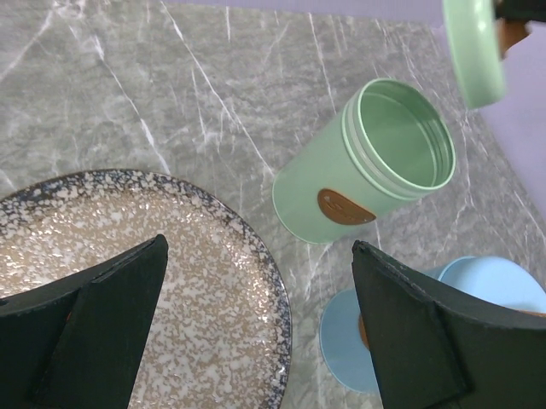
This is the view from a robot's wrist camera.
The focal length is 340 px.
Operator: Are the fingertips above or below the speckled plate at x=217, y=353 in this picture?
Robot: above
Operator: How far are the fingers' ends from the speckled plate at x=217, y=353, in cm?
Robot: 17.9
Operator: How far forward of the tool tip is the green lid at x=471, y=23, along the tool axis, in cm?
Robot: 13.4
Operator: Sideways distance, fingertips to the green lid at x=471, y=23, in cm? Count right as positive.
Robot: +12.5
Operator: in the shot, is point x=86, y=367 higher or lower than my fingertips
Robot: lower
